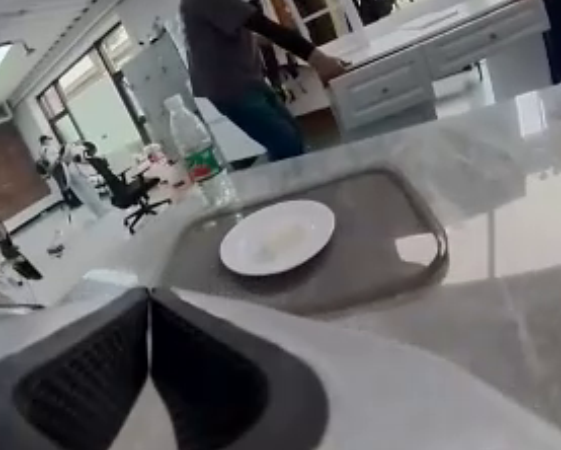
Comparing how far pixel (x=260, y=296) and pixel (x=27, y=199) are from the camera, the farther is pixel (x=27, y=199).
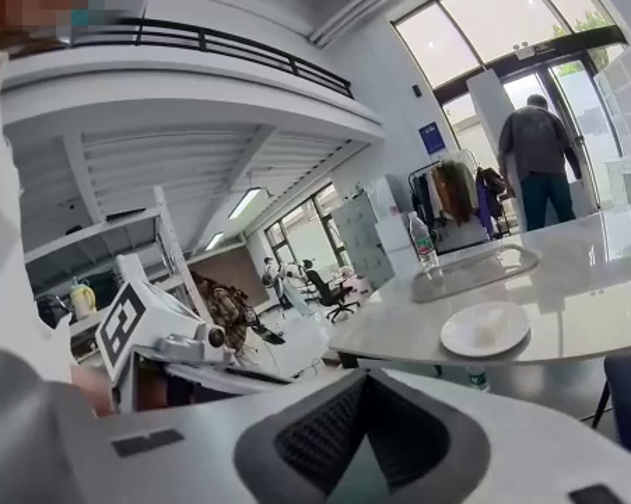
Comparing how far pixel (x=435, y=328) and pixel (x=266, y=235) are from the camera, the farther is pixel (x=266, y=235).
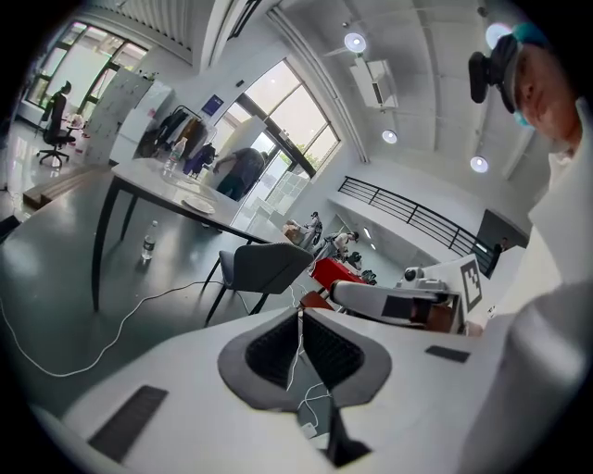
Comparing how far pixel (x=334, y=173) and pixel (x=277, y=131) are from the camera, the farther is pixel (x=334, y=173).
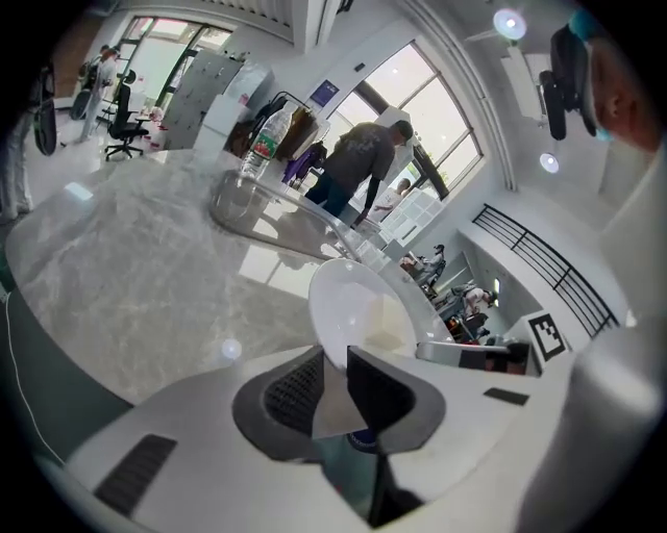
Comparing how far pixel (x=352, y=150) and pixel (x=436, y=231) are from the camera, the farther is pixel (x=436, y=231).
